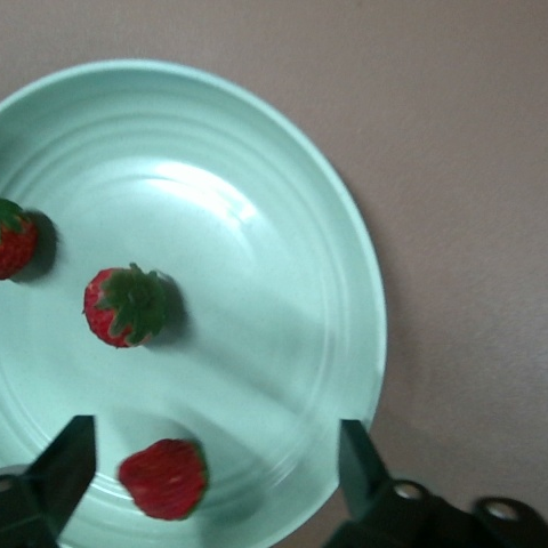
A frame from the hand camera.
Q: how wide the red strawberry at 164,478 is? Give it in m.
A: around 0.031 metres
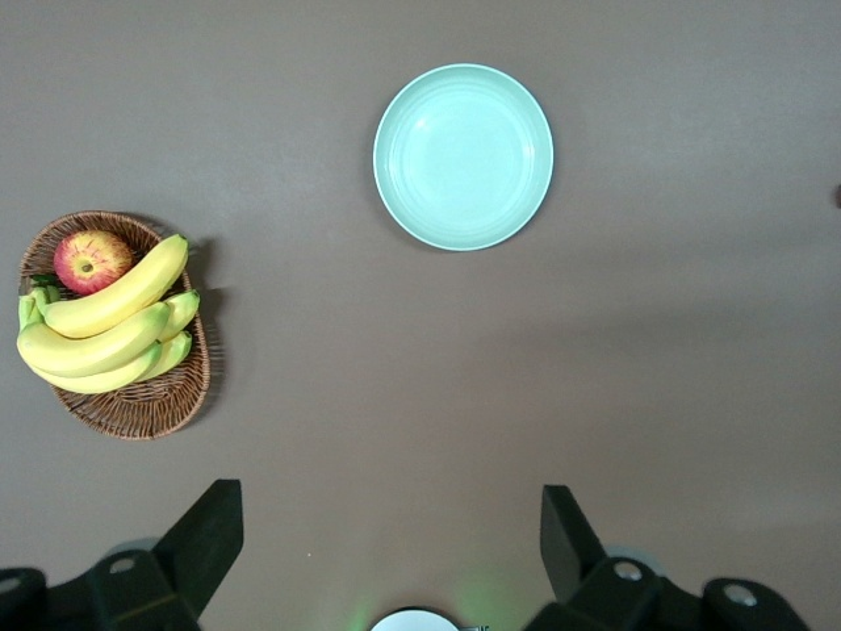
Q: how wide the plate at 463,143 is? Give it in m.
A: around 0.198 metres
